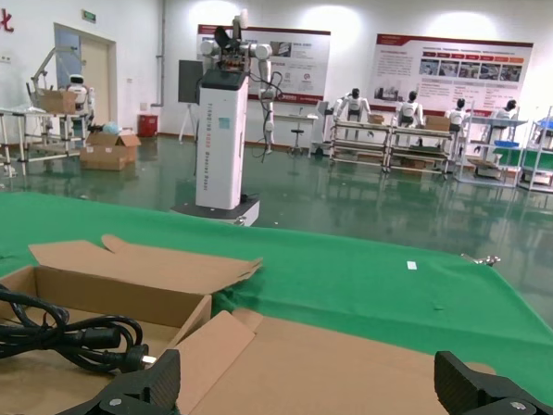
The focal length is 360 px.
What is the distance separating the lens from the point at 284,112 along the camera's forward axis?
658.5cm

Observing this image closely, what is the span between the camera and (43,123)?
5083mm

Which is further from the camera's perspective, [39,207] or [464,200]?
[464,200]

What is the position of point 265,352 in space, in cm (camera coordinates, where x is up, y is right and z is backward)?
(-16.5, -1.3, -41.1)

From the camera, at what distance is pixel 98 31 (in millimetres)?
5813

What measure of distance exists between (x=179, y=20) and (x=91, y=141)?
3.178m

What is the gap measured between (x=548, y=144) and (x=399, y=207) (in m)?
2.795

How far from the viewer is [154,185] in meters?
4.214

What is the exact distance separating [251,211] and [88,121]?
145.17 inches

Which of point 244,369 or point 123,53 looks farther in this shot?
point 123,53

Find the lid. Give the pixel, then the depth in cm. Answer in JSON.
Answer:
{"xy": [352, 379], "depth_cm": 37.7}

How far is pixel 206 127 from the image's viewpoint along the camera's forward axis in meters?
2.506

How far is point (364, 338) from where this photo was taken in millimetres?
452

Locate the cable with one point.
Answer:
(64, 335)

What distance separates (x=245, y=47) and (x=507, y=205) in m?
3.688

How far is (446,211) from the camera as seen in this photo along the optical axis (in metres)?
3.938

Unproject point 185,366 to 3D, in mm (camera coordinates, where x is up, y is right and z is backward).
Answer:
(-145, -83, -329)

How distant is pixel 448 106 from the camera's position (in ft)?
19.508
